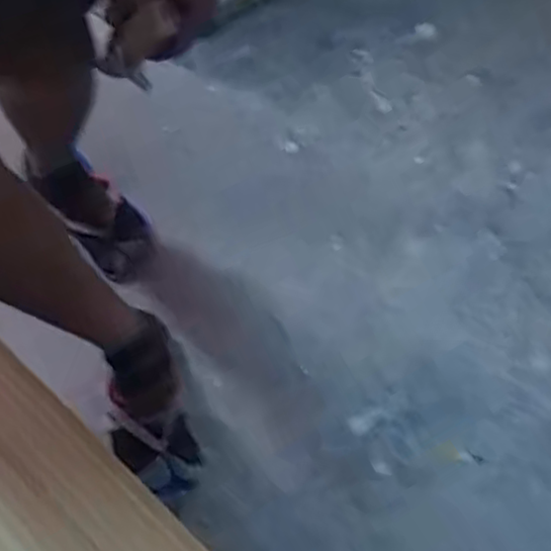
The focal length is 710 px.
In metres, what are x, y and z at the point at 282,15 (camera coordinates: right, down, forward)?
(0.016, -0.597, 1.592)

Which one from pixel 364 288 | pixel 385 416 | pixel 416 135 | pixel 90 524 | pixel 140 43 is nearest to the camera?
pixel 90 524

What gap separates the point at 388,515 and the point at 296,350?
258mm

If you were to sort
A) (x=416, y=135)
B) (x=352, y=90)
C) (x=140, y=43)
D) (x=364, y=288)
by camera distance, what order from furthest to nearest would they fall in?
(x=352, y=90), (x=416, y=135), (x=364, y=288), (x=140, y=43)

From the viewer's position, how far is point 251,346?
1.053 metres

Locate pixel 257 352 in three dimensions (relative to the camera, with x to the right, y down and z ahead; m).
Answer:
(-0.026, 0.112, 1.044)

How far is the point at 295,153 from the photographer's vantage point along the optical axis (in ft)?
4.147

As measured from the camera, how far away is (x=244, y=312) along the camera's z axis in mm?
1085

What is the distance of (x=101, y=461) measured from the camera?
0.476 meters

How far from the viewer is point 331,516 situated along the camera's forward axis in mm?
909

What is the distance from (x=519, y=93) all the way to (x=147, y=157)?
0.726 metres

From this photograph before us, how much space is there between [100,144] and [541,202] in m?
0.758

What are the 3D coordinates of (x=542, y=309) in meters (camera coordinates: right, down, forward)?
(0.398, 0.051, 1.048)

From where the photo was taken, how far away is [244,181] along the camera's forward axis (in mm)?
1237

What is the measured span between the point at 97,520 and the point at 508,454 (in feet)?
1.967

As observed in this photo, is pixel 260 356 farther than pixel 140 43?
Yes

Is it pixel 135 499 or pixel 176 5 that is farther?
pixel 176 5

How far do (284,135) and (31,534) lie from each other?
0.951 m

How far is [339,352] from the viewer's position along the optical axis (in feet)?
3.331

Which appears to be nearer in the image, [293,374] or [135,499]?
[135,499]

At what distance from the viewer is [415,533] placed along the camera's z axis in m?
0.885

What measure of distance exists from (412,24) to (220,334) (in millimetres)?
793

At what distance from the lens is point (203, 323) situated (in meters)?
1.081
